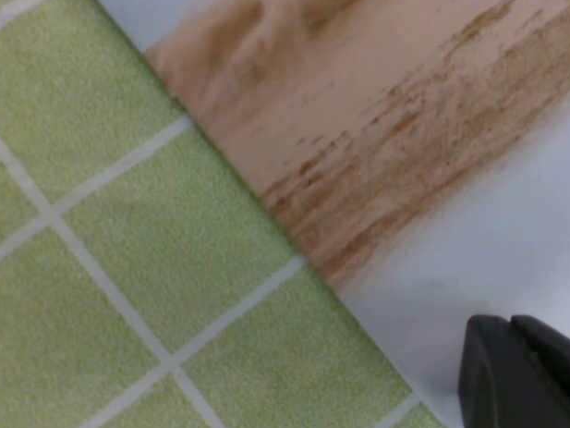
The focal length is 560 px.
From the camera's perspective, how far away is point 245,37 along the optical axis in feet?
0.47

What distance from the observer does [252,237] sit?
0.465 ft

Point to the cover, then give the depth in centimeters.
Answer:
(472, 221), 14.2 centimeters

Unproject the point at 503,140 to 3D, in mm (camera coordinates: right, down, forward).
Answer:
(56, -19, 145)

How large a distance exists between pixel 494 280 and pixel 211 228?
2.85 inches

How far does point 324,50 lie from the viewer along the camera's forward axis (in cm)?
14.3

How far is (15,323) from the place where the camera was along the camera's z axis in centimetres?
13.3

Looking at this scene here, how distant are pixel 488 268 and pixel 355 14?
0.07 metres

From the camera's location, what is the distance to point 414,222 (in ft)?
0.46

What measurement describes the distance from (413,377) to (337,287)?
0.03 m

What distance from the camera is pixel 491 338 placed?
99mm

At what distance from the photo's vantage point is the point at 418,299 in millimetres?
139

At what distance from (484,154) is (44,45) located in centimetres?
11.4

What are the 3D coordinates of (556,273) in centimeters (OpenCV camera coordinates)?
(6.8, 1.5, 14.2)

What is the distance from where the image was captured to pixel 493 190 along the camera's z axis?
14.3cm
